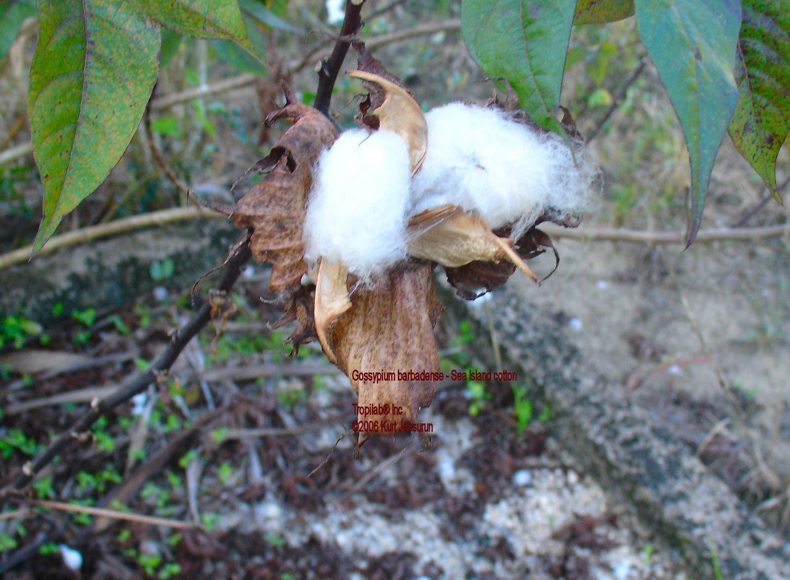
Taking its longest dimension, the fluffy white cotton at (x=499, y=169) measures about 5 cm.
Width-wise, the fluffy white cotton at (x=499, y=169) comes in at 3 cm.
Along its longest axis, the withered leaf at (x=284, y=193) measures 5 cm.
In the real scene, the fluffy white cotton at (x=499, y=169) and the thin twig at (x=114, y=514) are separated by 32 cm, point to point.
